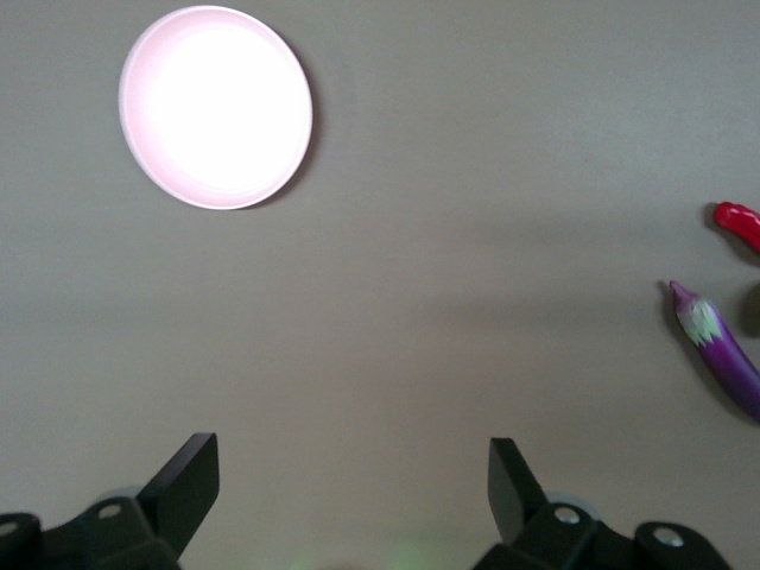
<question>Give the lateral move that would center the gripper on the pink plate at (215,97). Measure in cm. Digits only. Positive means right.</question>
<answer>-16.8</answer>
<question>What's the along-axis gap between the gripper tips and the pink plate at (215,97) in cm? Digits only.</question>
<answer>34.0</answer>
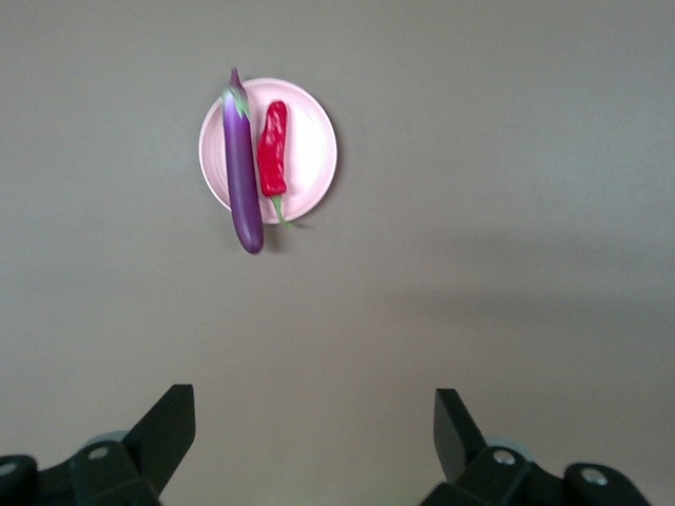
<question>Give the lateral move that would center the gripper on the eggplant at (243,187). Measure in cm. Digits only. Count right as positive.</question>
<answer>-12.1</answer>
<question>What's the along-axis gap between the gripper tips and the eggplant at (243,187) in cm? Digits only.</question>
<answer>39.3</answer>
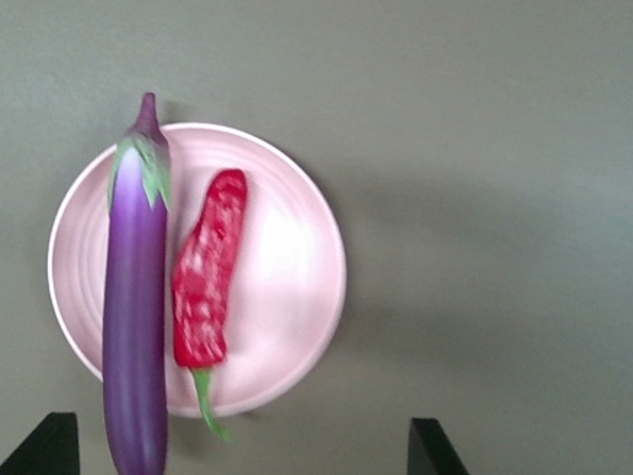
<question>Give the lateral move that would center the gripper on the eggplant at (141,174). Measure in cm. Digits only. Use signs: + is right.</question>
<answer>-7.3</answer>
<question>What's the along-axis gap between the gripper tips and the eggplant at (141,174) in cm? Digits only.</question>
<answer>17.9</answer>
